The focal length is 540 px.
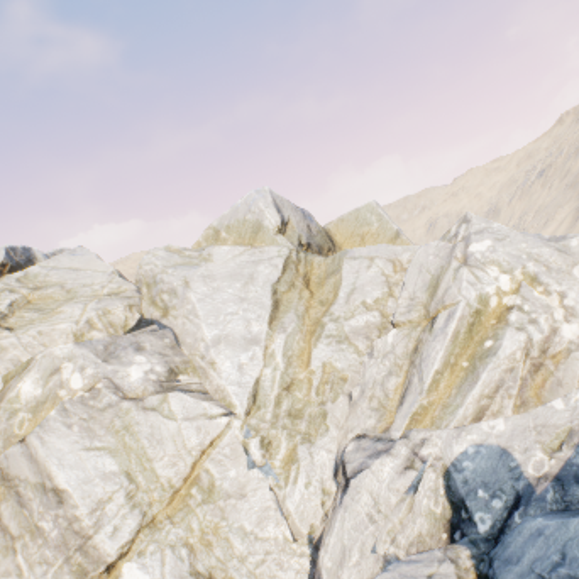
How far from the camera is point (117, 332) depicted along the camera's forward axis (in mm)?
23514

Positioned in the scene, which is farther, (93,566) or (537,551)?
(93,566)

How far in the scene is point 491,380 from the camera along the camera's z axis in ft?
44.3

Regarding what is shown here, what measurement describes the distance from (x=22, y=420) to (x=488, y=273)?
16.9 m

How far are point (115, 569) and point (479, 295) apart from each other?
13813 mm

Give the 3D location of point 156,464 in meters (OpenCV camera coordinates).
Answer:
(-4.20, 5.75, 18.20)

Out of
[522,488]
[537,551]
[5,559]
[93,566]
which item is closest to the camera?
[537,551]

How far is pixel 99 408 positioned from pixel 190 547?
18.9 feet

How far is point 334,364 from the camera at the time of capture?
62.1 feet

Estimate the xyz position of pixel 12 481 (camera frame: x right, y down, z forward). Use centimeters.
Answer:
(-916, 655, 1955)

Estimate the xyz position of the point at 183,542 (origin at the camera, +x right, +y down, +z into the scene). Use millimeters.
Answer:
(-3158, 7846, 17021)

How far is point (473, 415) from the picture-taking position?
1340 centimetres

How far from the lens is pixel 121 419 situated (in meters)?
19.2

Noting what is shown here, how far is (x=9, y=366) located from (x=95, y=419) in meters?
5.20

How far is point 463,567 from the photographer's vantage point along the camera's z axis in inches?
403

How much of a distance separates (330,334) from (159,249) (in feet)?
31.1

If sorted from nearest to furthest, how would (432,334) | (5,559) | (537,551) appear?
1. (537,551)
2. (432,334)
3. (5,559)

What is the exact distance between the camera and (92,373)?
2039cm

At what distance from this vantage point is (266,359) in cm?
1913

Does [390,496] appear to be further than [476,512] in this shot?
Yes

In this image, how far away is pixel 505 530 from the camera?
34.3 feet

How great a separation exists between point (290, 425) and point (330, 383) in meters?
1.96

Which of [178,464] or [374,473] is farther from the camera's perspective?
[178,464]
